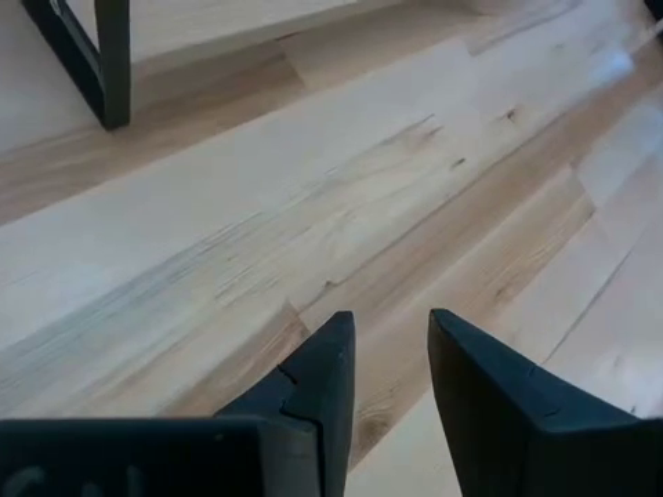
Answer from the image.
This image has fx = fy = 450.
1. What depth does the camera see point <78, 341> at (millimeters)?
Approx. 184mm.
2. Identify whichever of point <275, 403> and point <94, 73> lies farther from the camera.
Point <94, 73>.
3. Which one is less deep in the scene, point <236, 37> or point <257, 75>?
Point <236, 37>.
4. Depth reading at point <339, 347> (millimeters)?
Approx. 83mm.
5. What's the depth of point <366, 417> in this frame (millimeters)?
Approx. 224mm.
